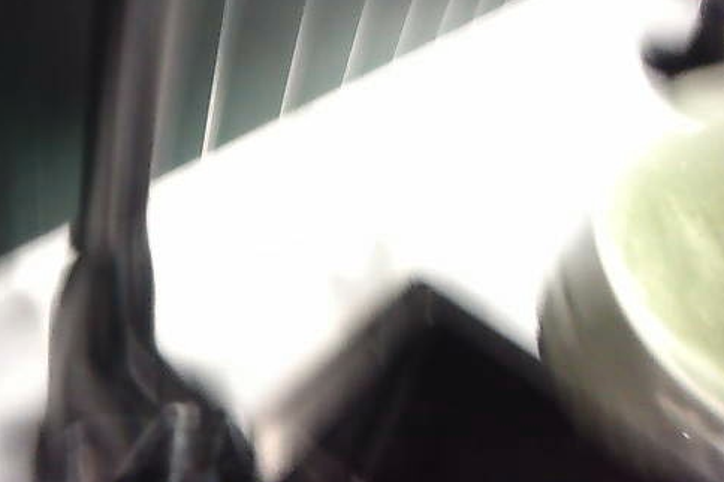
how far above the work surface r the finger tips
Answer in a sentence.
The tips are 0.219m up.
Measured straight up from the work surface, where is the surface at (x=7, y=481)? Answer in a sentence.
It's 0.000m up.
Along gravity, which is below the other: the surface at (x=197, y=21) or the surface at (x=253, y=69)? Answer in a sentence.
It's the surface at (x=253, y=69).
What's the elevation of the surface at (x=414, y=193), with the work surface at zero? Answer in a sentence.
It's 0.000m up.
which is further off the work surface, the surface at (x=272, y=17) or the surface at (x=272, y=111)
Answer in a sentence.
The surface at (x=272, y=17) is higher.
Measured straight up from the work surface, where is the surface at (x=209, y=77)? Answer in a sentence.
Its height is 0.113m.
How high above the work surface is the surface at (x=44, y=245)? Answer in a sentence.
It's 0.052m up.
